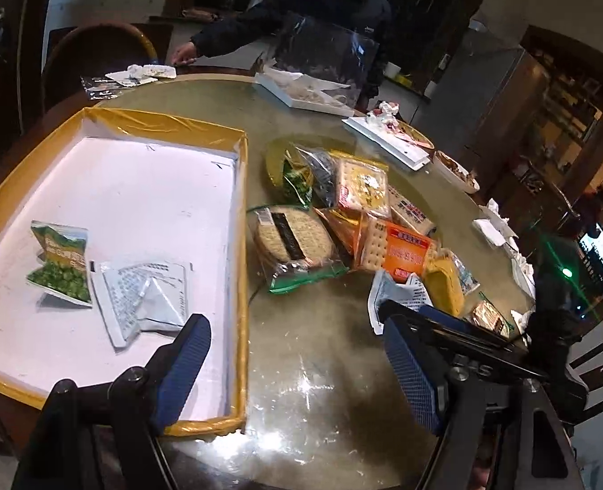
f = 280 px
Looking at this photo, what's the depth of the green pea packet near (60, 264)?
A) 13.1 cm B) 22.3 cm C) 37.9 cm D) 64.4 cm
A)
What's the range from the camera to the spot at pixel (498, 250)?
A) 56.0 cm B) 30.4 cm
A)
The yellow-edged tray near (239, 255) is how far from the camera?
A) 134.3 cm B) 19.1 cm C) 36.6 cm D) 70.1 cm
B)
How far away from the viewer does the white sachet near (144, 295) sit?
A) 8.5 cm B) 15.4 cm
B)
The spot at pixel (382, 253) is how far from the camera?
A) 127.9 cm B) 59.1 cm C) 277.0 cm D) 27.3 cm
D)
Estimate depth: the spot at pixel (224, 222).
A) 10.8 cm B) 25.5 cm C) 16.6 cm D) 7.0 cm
B)
